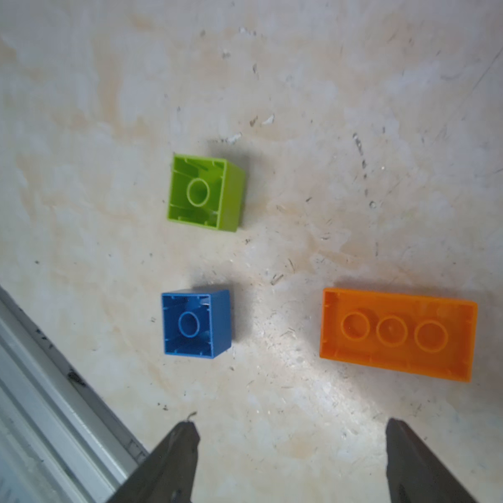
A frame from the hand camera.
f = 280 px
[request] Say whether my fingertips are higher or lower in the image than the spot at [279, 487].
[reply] The fingertips are higher in the image.
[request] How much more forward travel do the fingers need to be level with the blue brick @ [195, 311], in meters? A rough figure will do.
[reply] 0.06 m along the approach axis.
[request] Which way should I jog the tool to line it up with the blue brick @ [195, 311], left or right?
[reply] Confirmed: left.
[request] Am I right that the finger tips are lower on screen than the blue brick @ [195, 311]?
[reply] Yes.
